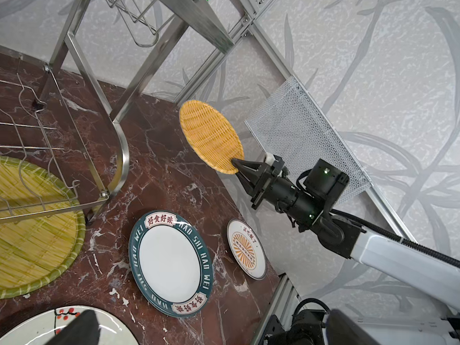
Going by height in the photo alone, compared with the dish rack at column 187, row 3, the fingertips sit lower.
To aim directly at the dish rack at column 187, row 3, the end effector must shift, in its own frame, up.
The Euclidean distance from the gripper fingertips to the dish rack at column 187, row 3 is 6.8 inches.
